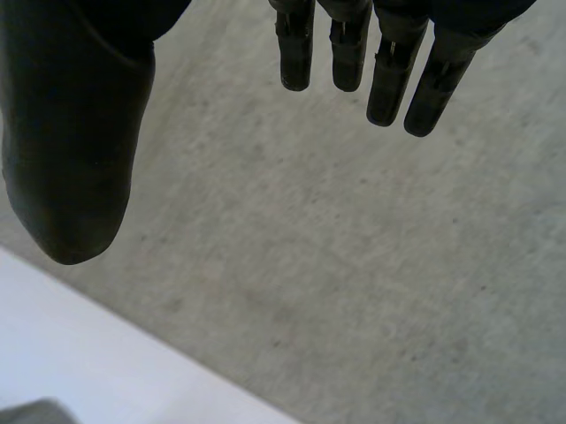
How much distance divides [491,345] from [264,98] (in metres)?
0.614

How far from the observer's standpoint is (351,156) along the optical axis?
63.5 centimetres

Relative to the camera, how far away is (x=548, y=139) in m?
0.624

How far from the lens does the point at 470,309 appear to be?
0.632 m

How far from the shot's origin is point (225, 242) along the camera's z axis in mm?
644

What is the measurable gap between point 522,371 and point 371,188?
431 millimetres

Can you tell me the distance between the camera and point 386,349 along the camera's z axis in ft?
2.095

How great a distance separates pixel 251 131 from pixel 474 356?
1.906ft

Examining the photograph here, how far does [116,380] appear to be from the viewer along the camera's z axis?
52.2 centimetres

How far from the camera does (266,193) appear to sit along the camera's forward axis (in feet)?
2.100

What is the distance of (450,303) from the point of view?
2.077 ft

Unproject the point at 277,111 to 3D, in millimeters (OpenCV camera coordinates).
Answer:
(-5, -178, 637)

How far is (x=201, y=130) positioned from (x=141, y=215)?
19.3 cm

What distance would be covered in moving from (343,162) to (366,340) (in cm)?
32.9

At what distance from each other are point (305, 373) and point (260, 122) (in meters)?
0.472

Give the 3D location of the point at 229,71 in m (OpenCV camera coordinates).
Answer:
(-0.092, -0.252, 0.638)

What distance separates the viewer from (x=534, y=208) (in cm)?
62.6

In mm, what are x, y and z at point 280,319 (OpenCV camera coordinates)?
(2, 204, 644)
